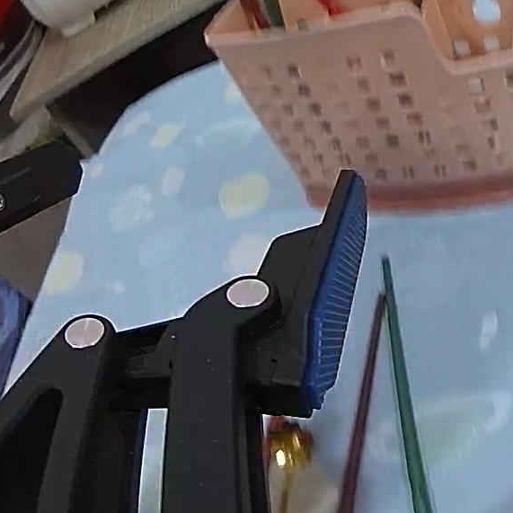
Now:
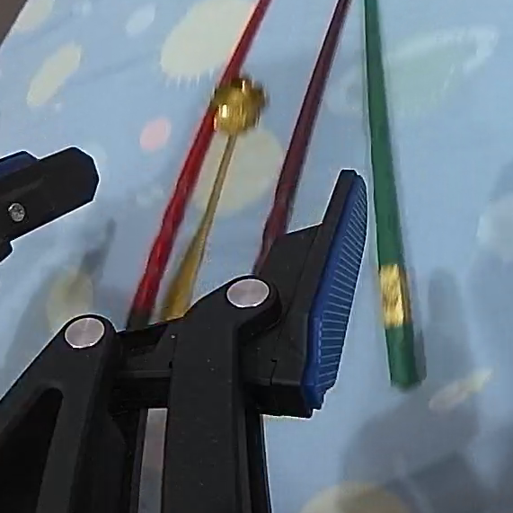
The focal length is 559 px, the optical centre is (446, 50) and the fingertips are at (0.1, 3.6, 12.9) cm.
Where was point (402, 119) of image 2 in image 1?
[436, 471]
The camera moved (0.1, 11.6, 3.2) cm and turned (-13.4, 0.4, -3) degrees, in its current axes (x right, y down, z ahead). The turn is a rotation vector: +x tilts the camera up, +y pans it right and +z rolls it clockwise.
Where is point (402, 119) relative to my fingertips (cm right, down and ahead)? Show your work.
In image 1: (436, 471)
Lens distortion: too large to triangulate
Estimated depth ≈ 21.3 cm
Right of the camera = (x − centre x) × depth ÷ focal length = (402 − 446) × 21.3 ÷ 559 = -1.7 cm
Down from the camera = (y − centre y) × depth ÷ focal length = (119 − 50) × 21.3 ÷ 559 = 2.6 cm
From the fingertips = (right, down, depth) − fingertips = (-1.7, 2.6, 21.3) − (0.1, 3.6, 12.9) = (-1.8, -1.0, 8.4) cm
If I closed now, would that point be between the fingertips? no
